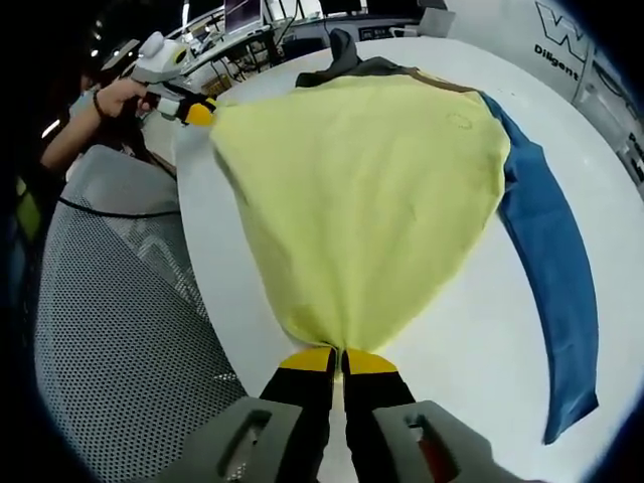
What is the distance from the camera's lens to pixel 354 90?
22.2 cm

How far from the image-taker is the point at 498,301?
112mm

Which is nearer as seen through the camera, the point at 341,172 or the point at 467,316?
the point at 467,316

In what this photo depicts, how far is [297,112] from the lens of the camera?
0.217 metres

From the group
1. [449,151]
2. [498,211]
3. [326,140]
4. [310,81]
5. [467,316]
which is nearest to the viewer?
[467,316]

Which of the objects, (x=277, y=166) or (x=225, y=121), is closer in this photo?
(x=277, y=166)

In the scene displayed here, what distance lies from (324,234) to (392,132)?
12.7 cm

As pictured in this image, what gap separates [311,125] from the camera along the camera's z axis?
201 millimetres

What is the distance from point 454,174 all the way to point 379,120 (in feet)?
0.323

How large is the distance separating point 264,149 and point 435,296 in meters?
0.205

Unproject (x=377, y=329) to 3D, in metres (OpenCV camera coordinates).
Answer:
(0.026, 0.046, 0.117)

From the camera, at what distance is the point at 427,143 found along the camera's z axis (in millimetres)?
167

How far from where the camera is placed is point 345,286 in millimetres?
128

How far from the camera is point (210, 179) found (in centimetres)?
20.7

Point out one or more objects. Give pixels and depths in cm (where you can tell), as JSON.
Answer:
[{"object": "yellow garment", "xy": [372, 200], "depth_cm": 14.9}, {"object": "blue template", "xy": [548, 272]}]

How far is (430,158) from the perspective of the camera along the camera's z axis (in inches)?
6.25

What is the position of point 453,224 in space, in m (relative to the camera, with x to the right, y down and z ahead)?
(0.084, -0.019, 0.133)

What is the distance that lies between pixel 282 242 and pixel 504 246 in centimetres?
16.8
